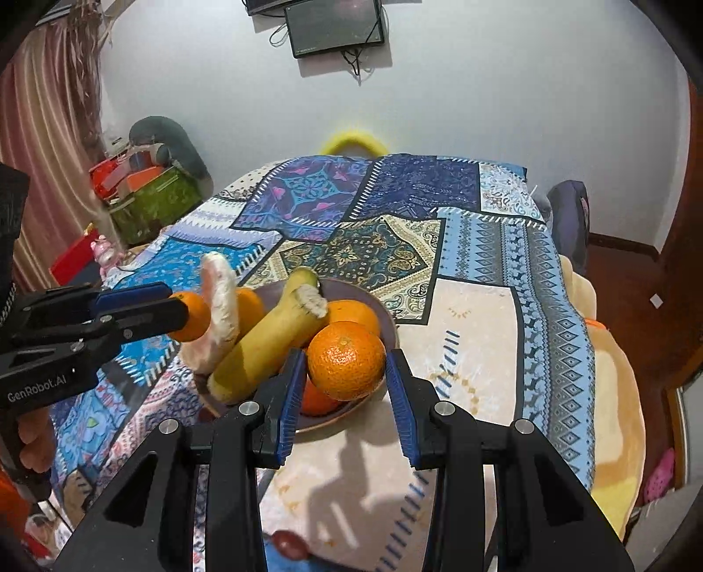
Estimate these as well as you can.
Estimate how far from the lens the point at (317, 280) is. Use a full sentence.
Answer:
The image puts the point at (317, 280) at a depth of 29.9 centimeters.
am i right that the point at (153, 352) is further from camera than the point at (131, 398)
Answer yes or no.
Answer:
yes
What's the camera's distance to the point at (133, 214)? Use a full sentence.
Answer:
The range from the camera to the point at (133, 214) is 113.1 centimeters.
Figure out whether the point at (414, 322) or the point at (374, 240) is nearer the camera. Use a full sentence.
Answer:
Out of the point at (374, 240) and the point at (414, 322), closest to the camera is the point at (414, 322).
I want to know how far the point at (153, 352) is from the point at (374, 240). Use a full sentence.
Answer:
The Euclidean distance from the point at (153, 352) to the point at (374, 240) measures 31.8 centimeters.
